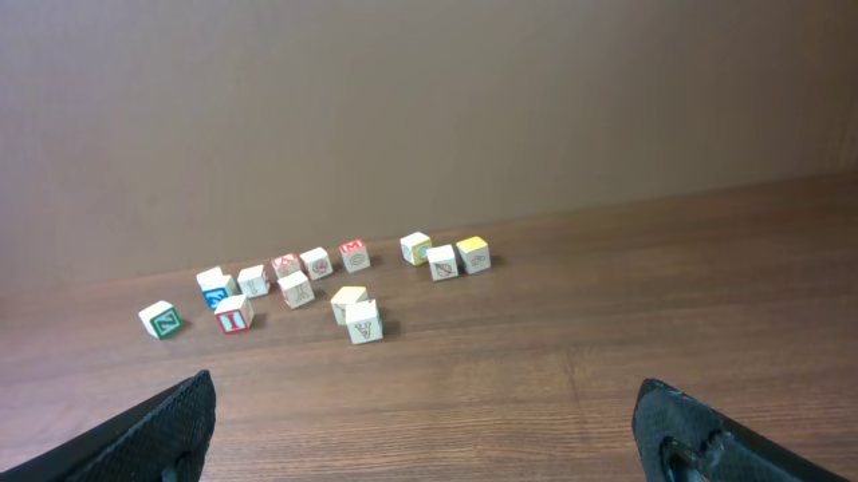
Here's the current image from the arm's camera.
To grasp the pale cube @ (362,312), what opening width is needed in centimeters? Number only.
Answer:
3.4
What's the z-distance of the bird cube @ (158,316) from the camera in centimeters? Number only.
Answer:
50.9
